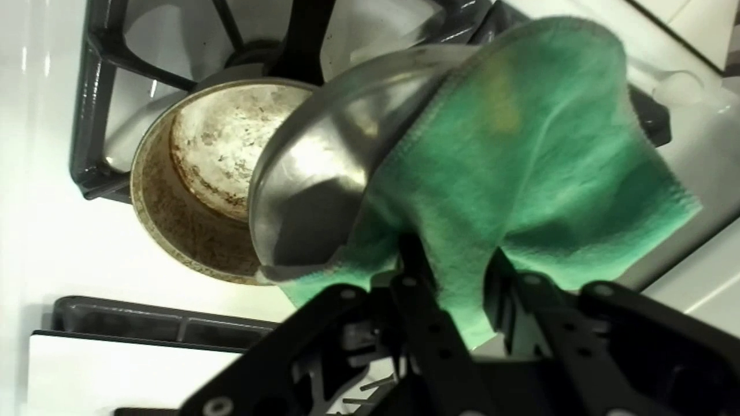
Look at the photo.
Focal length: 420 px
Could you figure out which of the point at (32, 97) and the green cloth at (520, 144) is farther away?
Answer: Farther: the point at (32, 97)
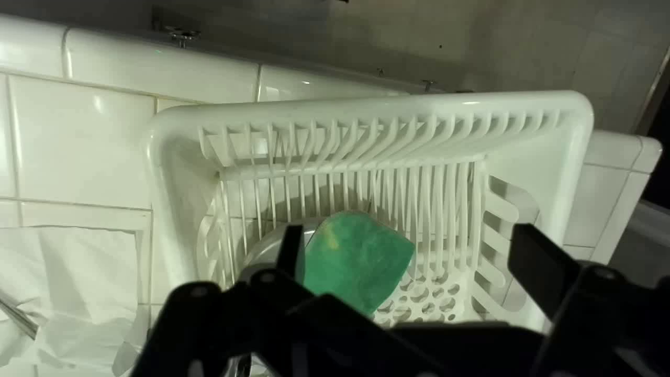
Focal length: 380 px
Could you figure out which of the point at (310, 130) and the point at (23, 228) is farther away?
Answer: Farther: the point at (23, 228)
